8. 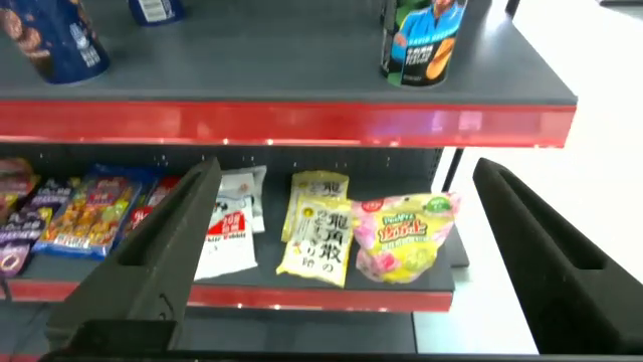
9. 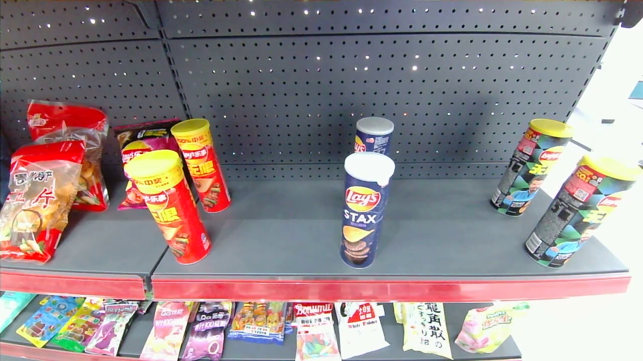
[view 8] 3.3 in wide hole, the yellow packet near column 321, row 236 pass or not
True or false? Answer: False.
